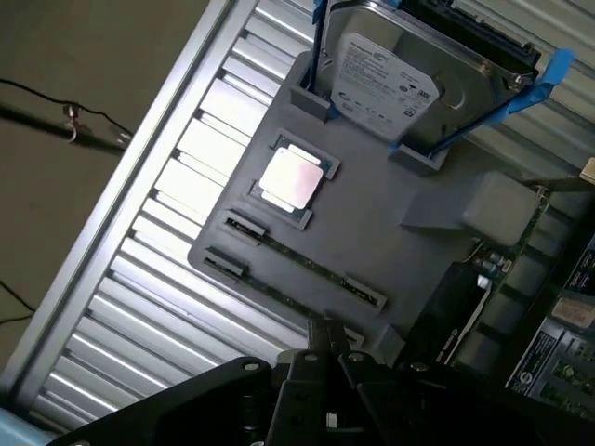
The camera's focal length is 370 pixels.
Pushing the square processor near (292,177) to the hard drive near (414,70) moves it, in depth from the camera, closer
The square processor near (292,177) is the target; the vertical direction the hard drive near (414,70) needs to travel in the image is down.
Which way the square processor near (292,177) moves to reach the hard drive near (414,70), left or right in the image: right.
